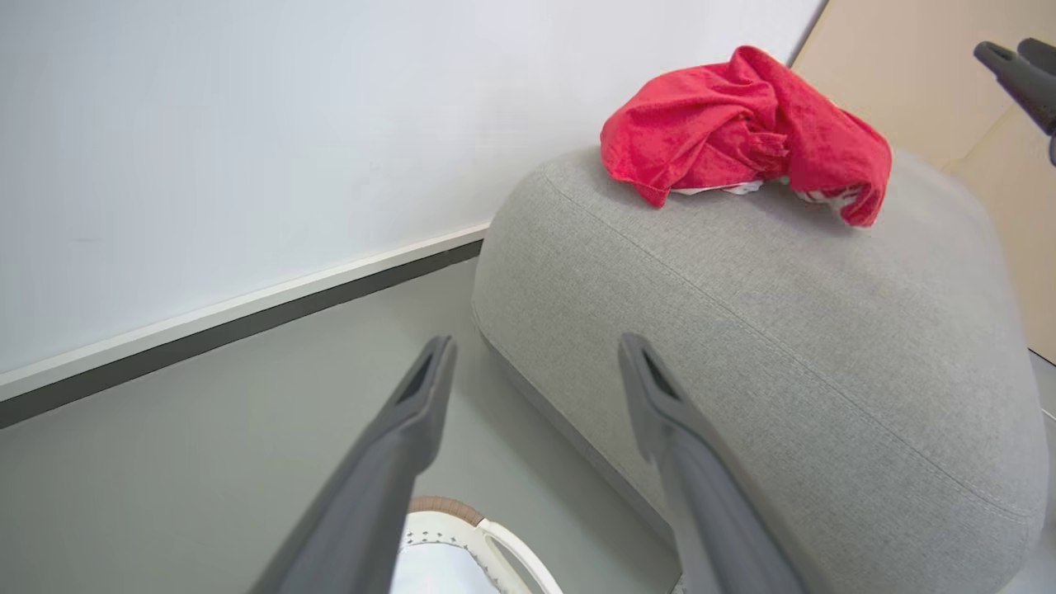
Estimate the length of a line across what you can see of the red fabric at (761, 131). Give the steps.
True size ~ 25.6 cm
Edge pixels: (610, 117), (887, 144)
Size in pixels = sqrt((887 - 610)**2 + (144 - 117)**2) = 278 px
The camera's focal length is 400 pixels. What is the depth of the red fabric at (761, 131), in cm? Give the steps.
Depth = focal length * true size / size in pixels = 400 * 25.6 / 278 = 36.8 cm
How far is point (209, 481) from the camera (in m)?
0.432
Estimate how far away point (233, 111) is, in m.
0.394
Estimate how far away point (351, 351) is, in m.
0.599
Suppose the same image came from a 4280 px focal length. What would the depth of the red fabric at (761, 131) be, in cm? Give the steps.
Depth = focal length * true size / size in pixels = 4280 * 25.6 / 278 = 394.1 cm
